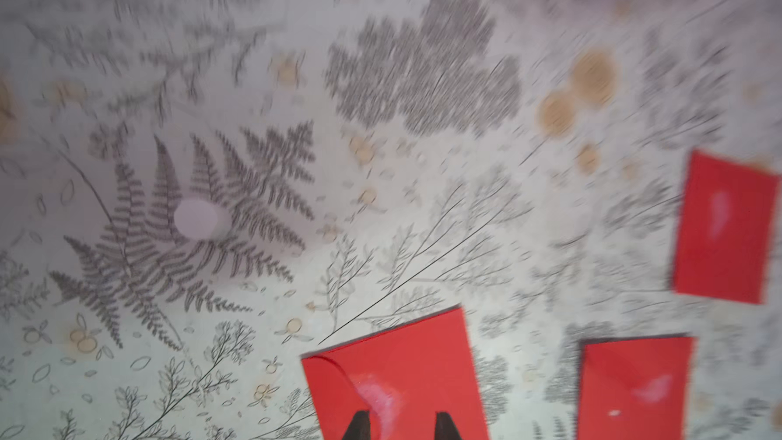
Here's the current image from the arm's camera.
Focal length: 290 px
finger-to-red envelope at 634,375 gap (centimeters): 22.1
